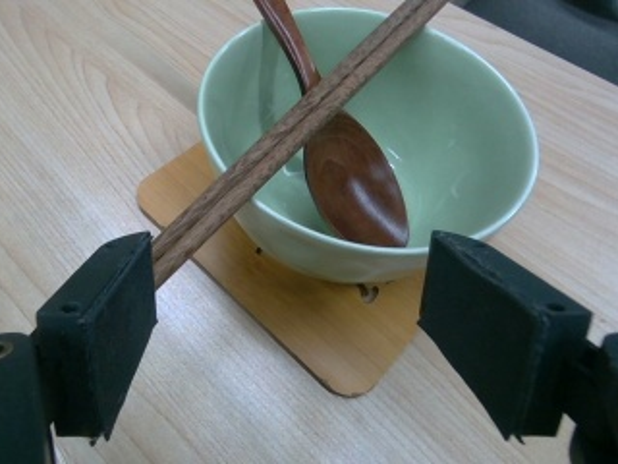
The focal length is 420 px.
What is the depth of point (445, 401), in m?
0.166
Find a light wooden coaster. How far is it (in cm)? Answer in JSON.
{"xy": [344, 335], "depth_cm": 17.4}
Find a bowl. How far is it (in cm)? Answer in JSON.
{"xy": [437, 107], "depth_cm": 18.6}
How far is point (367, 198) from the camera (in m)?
0.174
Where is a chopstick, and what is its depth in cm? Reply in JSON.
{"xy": [182, 236], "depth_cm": 11.9}
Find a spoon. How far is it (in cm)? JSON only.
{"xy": [356, 192], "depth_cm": 17.5}
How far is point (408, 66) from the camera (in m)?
0.188
